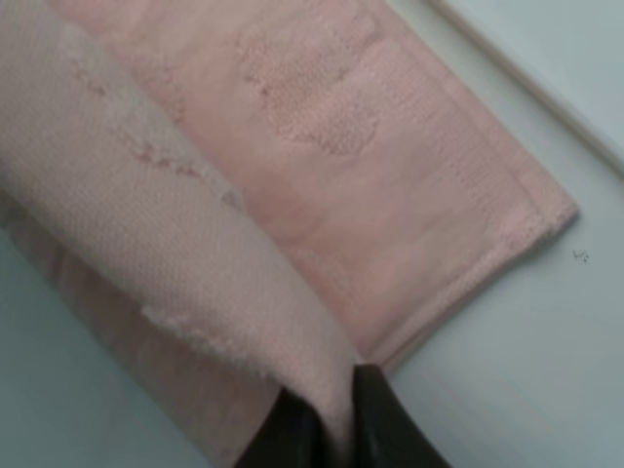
**What depth would a depth sensor at the camera report for the surface at [460, 169]? No need to be exact. Reply in plain English.**
Its depth is about 0.17 m.

**is the camera less than 0.4 m away from the surface at [326, 226]**
Yes.

**How far back from the lens is the surface at [605, 444]? No need to be exact. Reply in plain English.**
It's roughly 0.18 m from the lens.

**Guess how far the surface at [481, 92] is from the lens. No need to be exact. Reply in plain English.**
0.18 m or so.

**What's the depth of the surface at [306, 88] in this frame? No need to be exact. Reply in plain English.**
0.17 m.

**The surface at [326, 226] to the surface at [460, 169], how far? No need to be exact. Reply in plain English.**
Approximately 0.04 m.

**how far away is the surface at [507, 215] from the camera in this shot
No need to be exact. Reply in plain English.**
The camera is 0.17 m from the surface at [507, 215].

**depth of the surface at [409, 289]
No need to be exact. Reply in plain English.**
Around 0.17 m.

